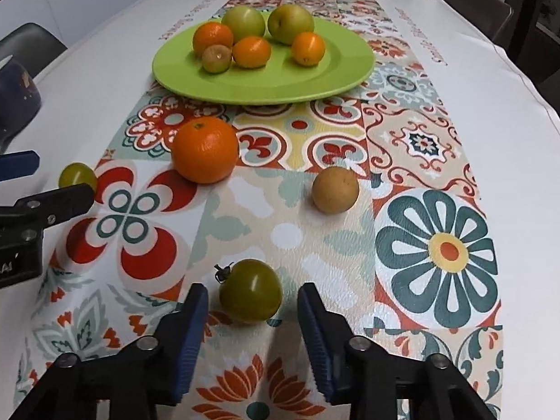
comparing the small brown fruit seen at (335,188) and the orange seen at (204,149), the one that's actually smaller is the small brown fruit.
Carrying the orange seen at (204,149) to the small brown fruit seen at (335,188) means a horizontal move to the right in the frame.
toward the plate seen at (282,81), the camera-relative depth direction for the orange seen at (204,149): farther
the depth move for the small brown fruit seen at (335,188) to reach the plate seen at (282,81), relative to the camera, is farther
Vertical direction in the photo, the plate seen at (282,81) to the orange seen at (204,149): down.
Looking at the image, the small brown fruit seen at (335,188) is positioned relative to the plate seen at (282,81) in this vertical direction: down.
